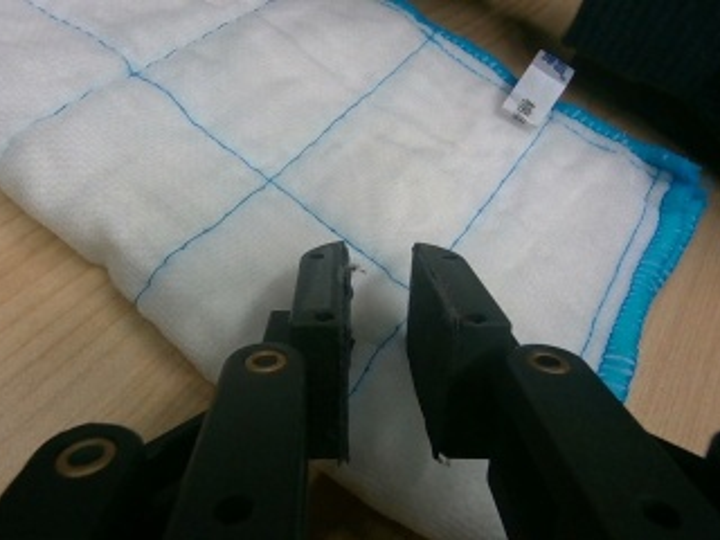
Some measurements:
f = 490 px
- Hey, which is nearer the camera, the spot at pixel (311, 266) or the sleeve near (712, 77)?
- The nearer one is the spot at pixel (311, 266).
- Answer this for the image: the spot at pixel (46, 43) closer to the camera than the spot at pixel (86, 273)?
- No
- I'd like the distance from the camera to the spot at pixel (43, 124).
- It's 11.3 cm away.
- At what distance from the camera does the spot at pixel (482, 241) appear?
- It's 13.8 cm away.
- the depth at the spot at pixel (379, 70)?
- That's 16.4 cm.
